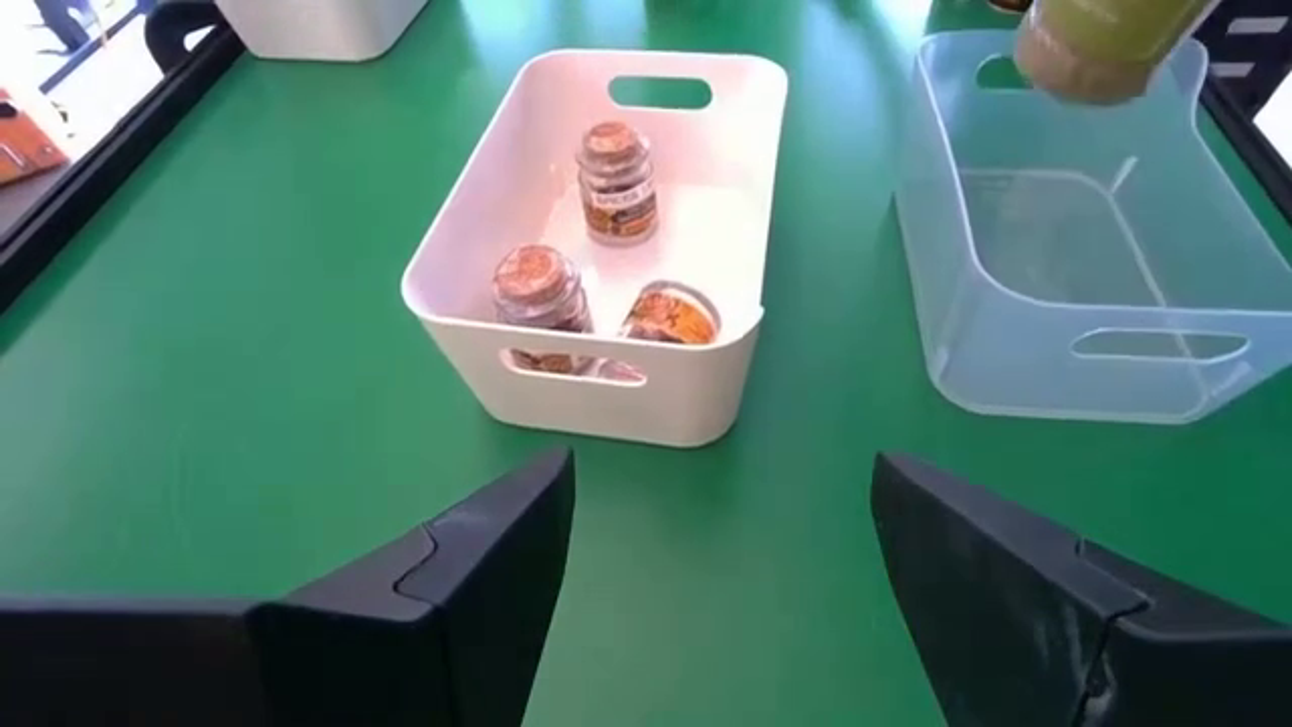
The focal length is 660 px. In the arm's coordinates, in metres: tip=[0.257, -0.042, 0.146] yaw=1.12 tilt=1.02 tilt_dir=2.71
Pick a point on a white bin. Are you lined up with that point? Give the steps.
White bin: at (604, 384)
Going straight down, the gripper lands at: (696, 699)
Offset right in the picture ≈ -0.033 m
Offset up in the picture ≈ 0.101 m
Picture right, in the arm's axes = (cos(yaw), sin(yaw)) = (cos(1.12), sin(1.12)) = (0.436, 0.900)
Picture up, in the arm's axes = (-sin(yaw), cos(yaw)) = (-0.900, 0.436)
Move = offset right × picture right + offset up × picture up = -0.033 × (0.436, 0.900) + 0.101 × (-0.900, 0.436) = (-0.105, 0.014) m
New position = tip + move = (0.257, -0.042) + (-0.105, 0.014) = (0.152, -0.028) m
Length of the move = √((-0.105)² + 0.014²) = 0.106 m
Lined up (within 0.02 m)? 0.106 ≥ 0.02, so no
